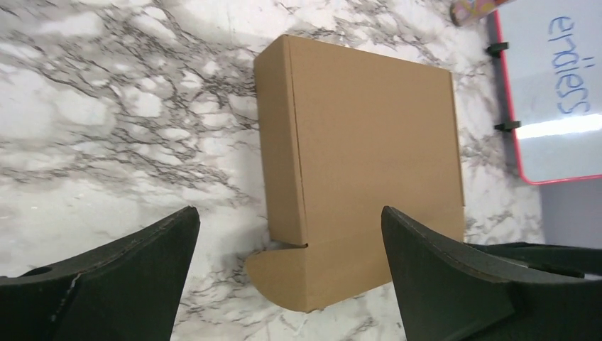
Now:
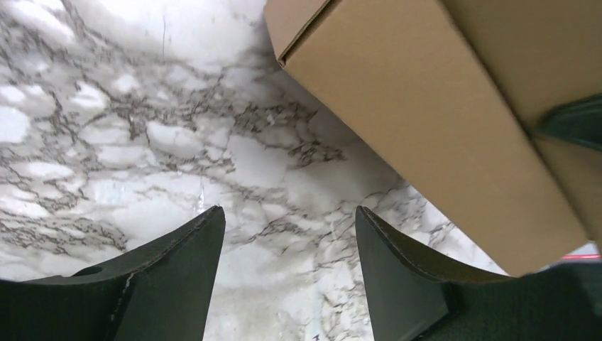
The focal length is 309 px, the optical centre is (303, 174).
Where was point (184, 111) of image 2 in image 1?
[250, 85]
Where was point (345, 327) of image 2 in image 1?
hidden
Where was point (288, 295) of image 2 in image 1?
hidden
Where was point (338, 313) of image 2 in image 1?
hidden
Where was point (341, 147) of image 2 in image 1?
hidden
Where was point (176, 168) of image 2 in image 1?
[250, 126]
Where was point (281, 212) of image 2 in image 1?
hidden
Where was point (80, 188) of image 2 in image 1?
[196, 144]
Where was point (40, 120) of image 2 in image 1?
[166, 100]
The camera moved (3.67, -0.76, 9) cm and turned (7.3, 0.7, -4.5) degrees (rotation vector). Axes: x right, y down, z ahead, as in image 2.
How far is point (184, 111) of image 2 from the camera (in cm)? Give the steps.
Match in image 1: (250, 85)
Lens distortion: small
With the camera's turn undone = (250, 85) rotated by (-7.3, -0.7, 4.5) degrees = (253, 122)
Disparity in x = 253 - 184 = 69 px
Pixels from centre = 253 - 303 = -50 px
Depth = (focal length * move right - pixels from centre * move ahead) / disparity = (309 * 3.67 - (-50) * 9) / 69 = (1134.03 - (-450)) / 69 = 1584.03 / 69 = 23.0 cm
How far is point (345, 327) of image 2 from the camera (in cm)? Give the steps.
Match in image 1: hidden, so can't triangulate
Depth by eye ≈ 28.8 cm
